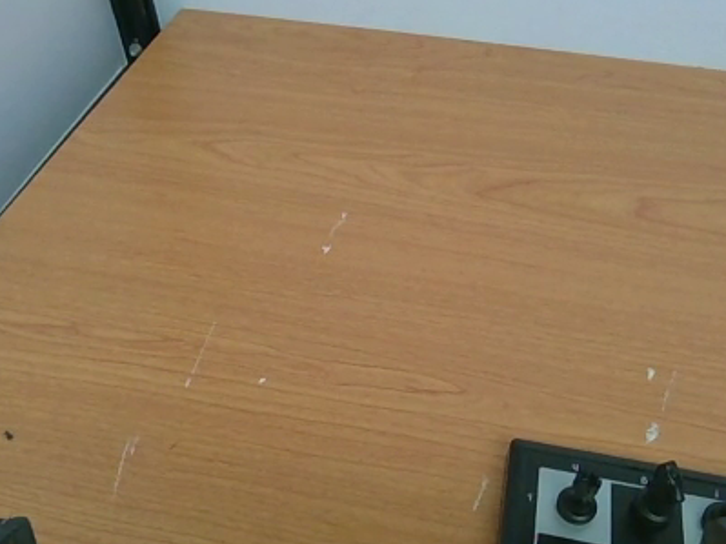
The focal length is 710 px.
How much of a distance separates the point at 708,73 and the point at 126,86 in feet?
1.579

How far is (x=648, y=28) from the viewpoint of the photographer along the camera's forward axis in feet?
1.936

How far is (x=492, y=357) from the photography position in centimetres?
39.1

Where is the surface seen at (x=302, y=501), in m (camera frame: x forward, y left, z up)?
(0.332, 0.028, -0.109)

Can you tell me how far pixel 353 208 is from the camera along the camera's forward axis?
478 mm

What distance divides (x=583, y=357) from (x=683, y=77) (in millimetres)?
324

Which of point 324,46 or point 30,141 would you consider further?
point 324,46

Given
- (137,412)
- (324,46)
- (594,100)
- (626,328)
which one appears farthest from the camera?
(324,46)

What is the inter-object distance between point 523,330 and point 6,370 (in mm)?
289

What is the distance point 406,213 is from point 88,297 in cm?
20.7

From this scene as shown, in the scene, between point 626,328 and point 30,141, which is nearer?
point 626,328

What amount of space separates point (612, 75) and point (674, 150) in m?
0.104

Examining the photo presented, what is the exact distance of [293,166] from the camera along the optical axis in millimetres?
511

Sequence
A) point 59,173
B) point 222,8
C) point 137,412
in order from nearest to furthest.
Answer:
1. point 137,412
2. point 59,173
3. point 222,8

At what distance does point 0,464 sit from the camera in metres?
0.347

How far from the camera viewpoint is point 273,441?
35.5 cm

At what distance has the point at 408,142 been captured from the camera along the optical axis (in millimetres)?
529

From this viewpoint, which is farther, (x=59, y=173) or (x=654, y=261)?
(x=59, y=173)

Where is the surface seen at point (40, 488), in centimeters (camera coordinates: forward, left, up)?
(33.7, 15.6, -10.5)

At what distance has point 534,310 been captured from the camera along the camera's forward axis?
415 mm

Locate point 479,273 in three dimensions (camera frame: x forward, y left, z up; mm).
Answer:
(435, -71, -1)

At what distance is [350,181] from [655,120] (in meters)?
0.245

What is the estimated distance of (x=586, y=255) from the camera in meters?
0.447
